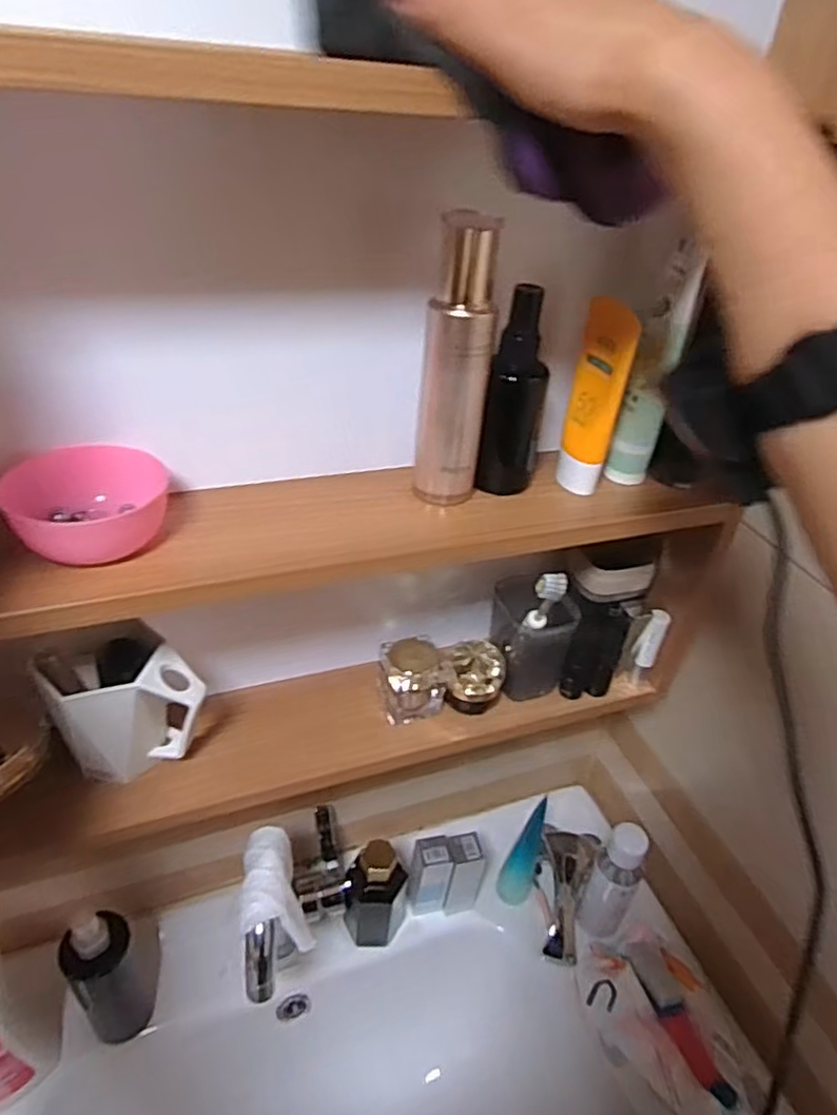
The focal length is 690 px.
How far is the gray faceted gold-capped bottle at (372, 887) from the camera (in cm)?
72.3
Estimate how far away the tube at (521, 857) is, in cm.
76.5
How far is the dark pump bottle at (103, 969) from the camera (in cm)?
62.0
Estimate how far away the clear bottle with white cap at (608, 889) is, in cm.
73.9
